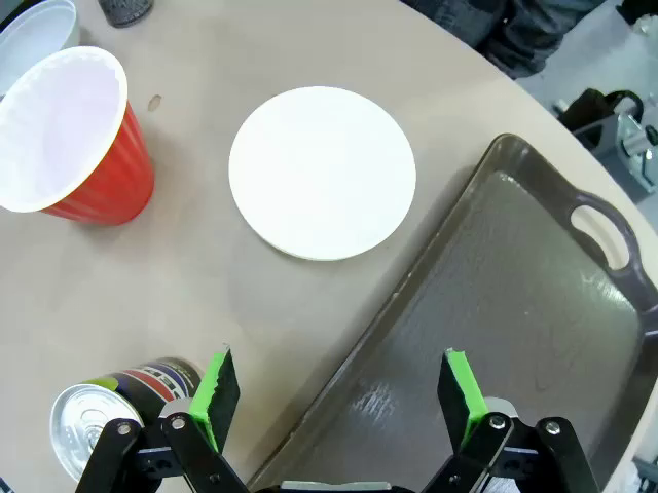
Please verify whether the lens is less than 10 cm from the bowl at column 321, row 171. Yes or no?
no
